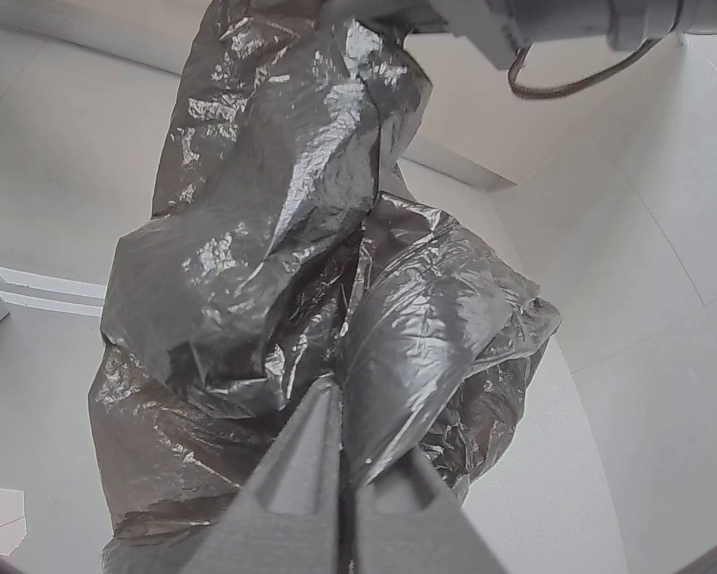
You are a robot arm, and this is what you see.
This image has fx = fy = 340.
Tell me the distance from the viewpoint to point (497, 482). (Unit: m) 0.549 meters
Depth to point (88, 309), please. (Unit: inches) 12.0 inches
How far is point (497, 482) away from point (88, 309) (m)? 0.655 meters
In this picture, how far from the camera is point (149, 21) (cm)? 35.5 centimeters
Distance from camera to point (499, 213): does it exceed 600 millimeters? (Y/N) Y
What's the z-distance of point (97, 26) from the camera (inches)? 14.3 inches
